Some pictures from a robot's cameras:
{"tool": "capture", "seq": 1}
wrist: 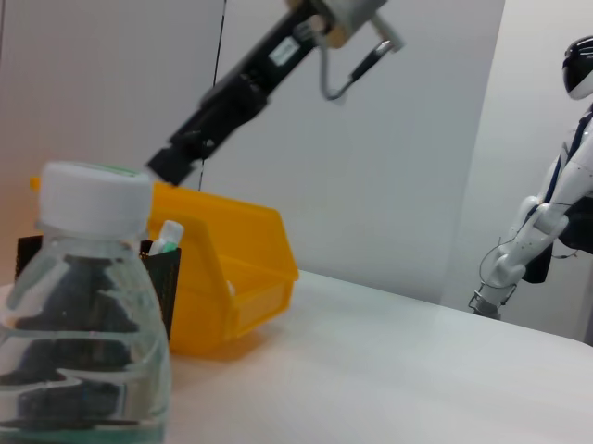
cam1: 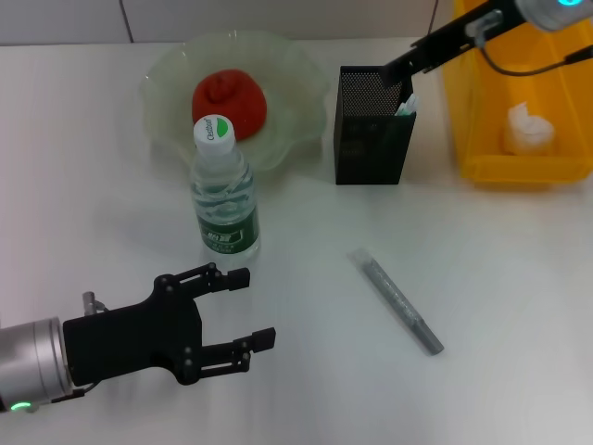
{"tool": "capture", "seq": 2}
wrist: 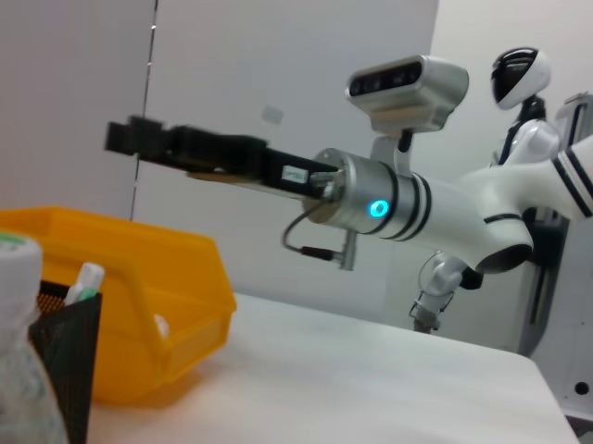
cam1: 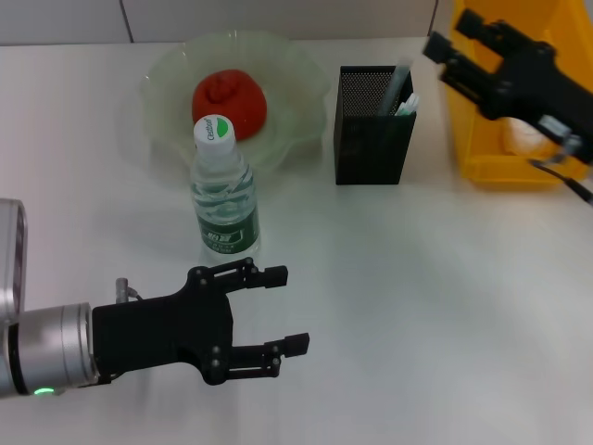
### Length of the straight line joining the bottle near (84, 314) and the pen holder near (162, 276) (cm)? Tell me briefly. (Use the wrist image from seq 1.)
~20.5 centimetres

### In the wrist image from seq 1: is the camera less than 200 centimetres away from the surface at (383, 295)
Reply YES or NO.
YES

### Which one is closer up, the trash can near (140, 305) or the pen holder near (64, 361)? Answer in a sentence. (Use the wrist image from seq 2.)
It looks like the pen holder is nearer.

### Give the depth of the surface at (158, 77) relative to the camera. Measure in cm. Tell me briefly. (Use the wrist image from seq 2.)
About 83.5 centimetres.

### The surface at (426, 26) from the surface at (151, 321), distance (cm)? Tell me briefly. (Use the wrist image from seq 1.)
About 71.8 centimetres.

